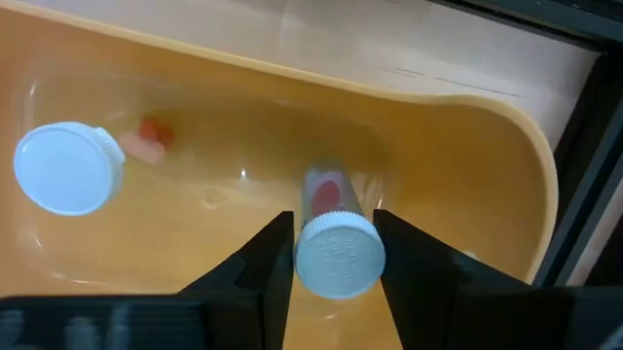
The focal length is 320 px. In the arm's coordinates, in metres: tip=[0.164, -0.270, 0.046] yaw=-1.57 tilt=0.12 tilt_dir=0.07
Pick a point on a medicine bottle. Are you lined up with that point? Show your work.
Medicine bottle: pixel (335, 242)
Going straight down, the gripper lands at: (340, 228)
Offset right in the image ≈ -0.003 m
Offset up in the image ≈ 0.004 m
Image right, in the arm's axes = (cos(yaw), sin(yaw)) = (cos(-1.57), sin(-1.57)) = (0.001, -1.000)
Image up, in the arm's axes = (-sin(yaw), cos(yaw)) = (1.000, 0.001)
Move = offset right × image right + offset up × image up = -0.003 × (0.001, -1.000) + 0.004 × (1.000, 0.001) = (0.004, 0.003) m
Goal = tip + move = (0.164, -0.270) + (0.004, 0.003) = (0.168, -0.267) m
Length of the move = √(0.004² + 0.003²) = 0.005 m
Lined up (within 0.02 m)? 0.005 < 0.02, so yes
